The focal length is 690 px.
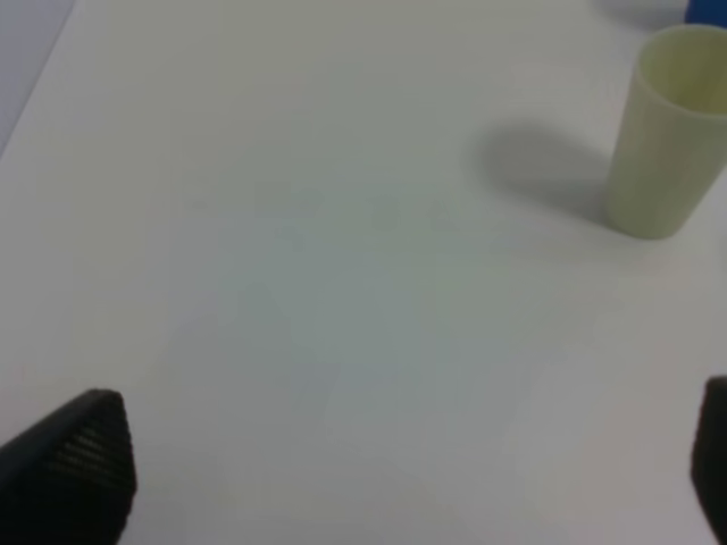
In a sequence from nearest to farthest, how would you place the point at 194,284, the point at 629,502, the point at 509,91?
the point at 629,502 < the point at 194,284 < the point at 509,91

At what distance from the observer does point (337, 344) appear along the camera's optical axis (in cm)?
36.8

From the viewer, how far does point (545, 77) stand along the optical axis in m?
0.511

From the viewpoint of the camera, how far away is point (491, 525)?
1.004ft

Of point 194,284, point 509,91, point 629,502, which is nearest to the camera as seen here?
point 629,502

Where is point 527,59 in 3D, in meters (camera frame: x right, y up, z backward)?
(0.125, 0.158, -0.526)

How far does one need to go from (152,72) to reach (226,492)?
0.342 metres

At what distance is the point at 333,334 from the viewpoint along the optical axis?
0.372 metres

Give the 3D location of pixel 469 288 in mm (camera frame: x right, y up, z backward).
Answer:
(61, -12, -389)

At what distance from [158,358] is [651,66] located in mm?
299

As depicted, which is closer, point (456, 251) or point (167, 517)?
point (167, 517)

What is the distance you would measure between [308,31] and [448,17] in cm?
11.4

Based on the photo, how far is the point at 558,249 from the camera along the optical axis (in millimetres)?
406

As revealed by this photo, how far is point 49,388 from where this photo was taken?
0.355 metres

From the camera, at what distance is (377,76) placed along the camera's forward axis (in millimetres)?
517

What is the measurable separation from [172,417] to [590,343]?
0.713ft

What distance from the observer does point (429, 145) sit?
46.7cm

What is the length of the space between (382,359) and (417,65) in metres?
0.261

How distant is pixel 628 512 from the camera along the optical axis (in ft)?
1.012

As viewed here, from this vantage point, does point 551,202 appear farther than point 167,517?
Yes

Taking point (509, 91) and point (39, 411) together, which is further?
point (509, 91)

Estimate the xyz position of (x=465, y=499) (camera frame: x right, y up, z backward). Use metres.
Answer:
(0.046, -0.104, -0.313)

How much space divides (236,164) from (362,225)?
0.335 feet
